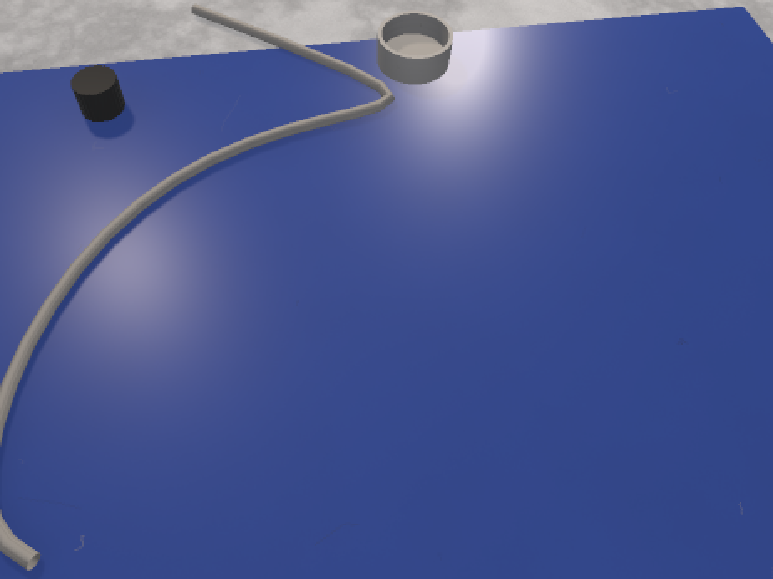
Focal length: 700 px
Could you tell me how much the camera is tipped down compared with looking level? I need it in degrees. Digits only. 57
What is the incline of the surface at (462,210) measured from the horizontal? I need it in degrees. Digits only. 0
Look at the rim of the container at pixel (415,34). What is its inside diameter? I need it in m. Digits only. 0.029
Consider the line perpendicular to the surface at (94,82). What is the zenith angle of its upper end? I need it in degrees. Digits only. 0
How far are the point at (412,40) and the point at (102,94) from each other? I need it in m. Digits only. 0.139
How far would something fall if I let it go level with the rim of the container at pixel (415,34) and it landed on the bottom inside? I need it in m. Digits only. 0.011
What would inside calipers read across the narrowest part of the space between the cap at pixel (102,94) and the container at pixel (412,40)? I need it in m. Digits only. 0.113
